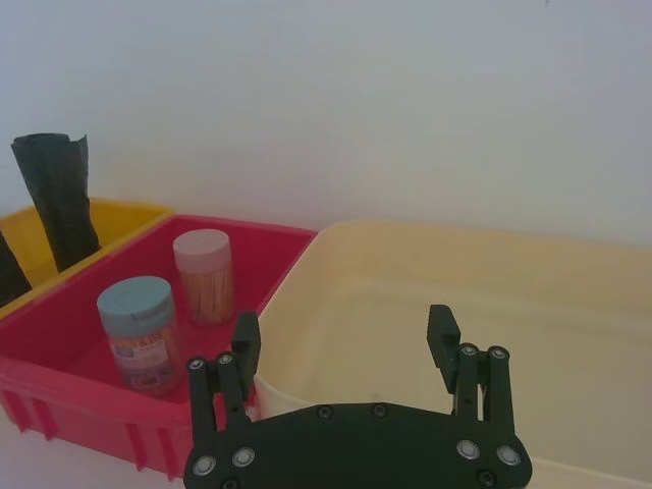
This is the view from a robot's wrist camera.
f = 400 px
The nearer to the camera, of the spot at [44, 86] and the spot at [531, 93], is the spot at [531, 93].
Looking through the camera, the spot at [632, 281] is about 0.364 m away.
Along the optical axis, the spot at [566, 354] is offset behind the spot at [8, 375] by 0.109 m.
The spot at [466, 30] is at a depth of 0.328 m.
The z-distance from the camera to the spot at [417, 259] is 0.416 m.
